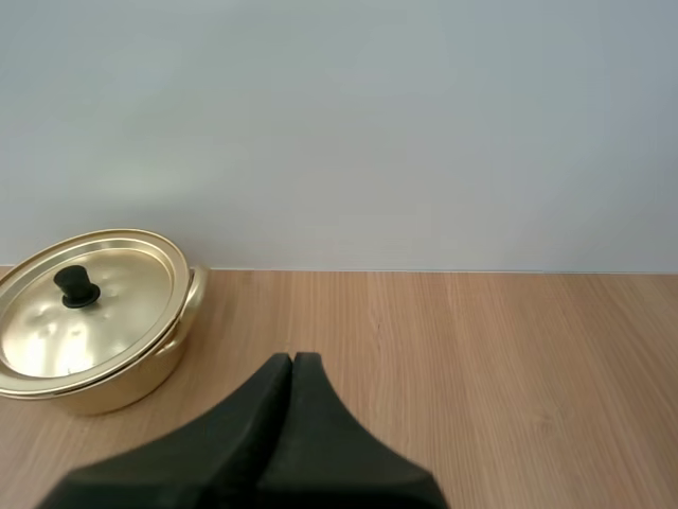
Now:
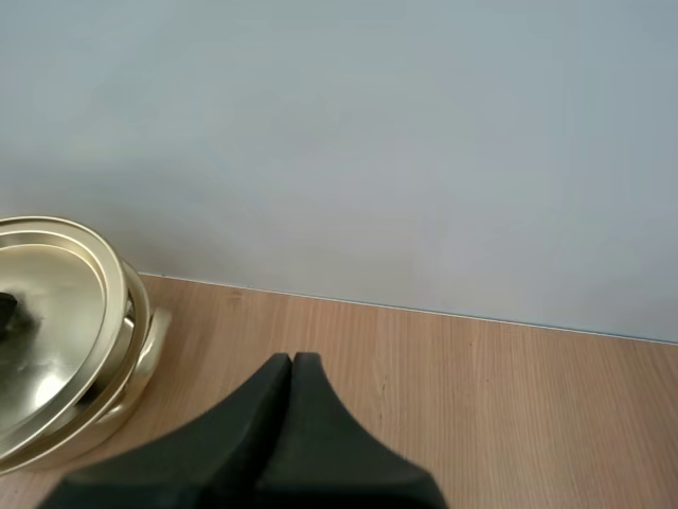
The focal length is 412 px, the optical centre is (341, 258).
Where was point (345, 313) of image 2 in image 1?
[341, 280]
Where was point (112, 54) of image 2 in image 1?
[162, 72]
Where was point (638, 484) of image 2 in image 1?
[590, 371]
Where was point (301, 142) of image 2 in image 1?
[296, 126]
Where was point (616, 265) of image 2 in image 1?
[542, 203]
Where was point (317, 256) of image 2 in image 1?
[313, 228]
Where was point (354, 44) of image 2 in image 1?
[328, 47]
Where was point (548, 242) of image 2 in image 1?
[487, 188]
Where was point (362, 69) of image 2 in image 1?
[335, 64]
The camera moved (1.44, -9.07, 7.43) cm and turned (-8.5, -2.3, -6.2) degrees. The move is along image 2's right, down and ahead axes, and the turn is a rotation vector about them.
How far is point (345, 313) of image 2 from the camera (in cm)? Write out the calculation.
Match in image 1: (341, 280)
Lens distortion: small
Corrected for the turn = (341, 280) rotated by (8.5, 2.3, 6.2) degrees = (359, 220)
Parallax in y = 220 - 313 = -93 px
Pixels from centre = 220 - 258 = -38 px
Depth = (focal length * move down - pixels from centre * move ahead) / parallax = (412 * (-9.07) - (-38) * 7.43) / (-93) = (-3736.84 - (-282.34)) / (-93) = -3454.5 / (-93) = 37.1 cm
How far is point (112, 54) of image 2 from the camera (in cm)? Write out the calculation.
Match in image 1: (162, 72)
Lens distortion: small
Corrected for the turn = (162, 72) rotated by (8.5, 2.3, 6.2) degrees = (193, -23)
Parallax in x = 193 - 112 = 81 px
Pixels from centre = 193 - 341 = -148 px
Depth = (focal length * move right - pixels from centre * move ahead) / parallax = (412 * 1.44 - (-148) * 7.43) / 81 = (593.28 - (-1099.64)) / 81 = 1692.92 / 81 = 20.9 cm
